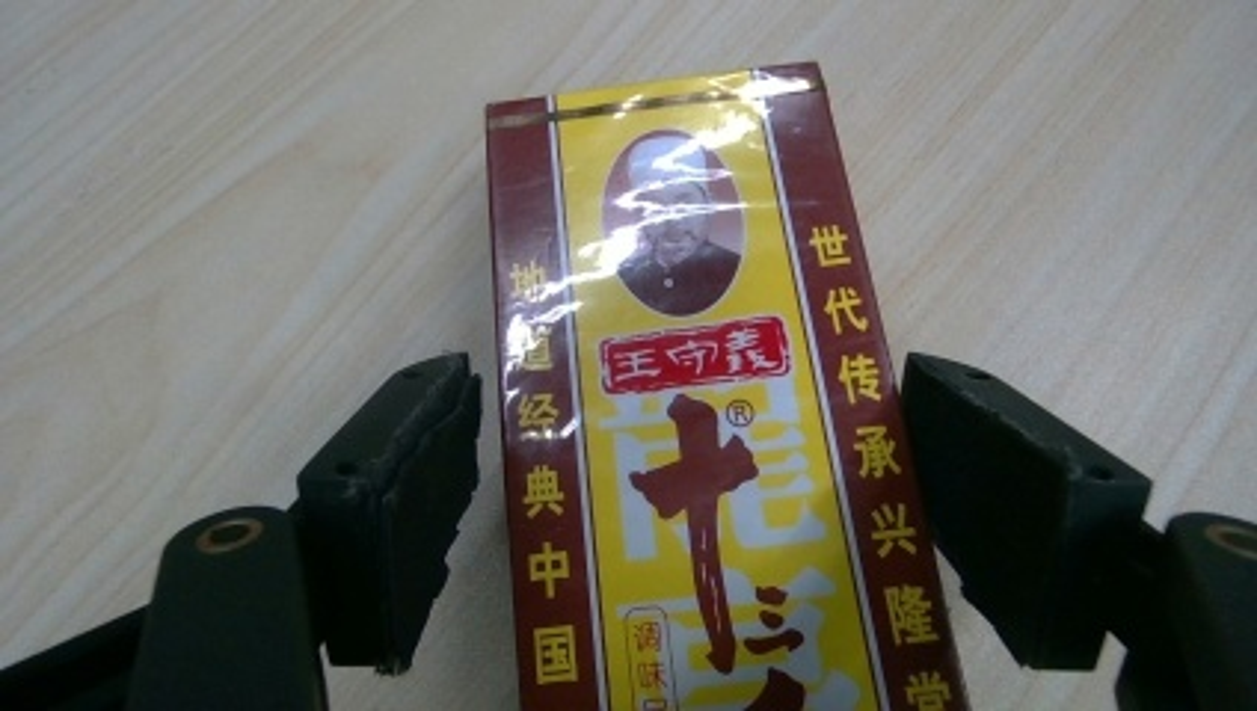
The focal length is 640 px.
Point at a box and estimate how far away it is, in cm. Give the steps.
Pixel: (721, 555)
Opposite edges: (502, 414), (893, 385)
Size in pixels = sqrt((893 - 502)^2 + (414 - 385)^2) = 392 px
Real size ≈ 5.1 cm
Depth = focal length * real size / size in pixels = 640 * 5.1 / 392 = 8.3 cm
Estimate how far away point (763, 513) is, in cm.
9.0
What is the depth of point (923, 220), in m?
0.127
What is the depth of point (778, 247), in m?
0.100
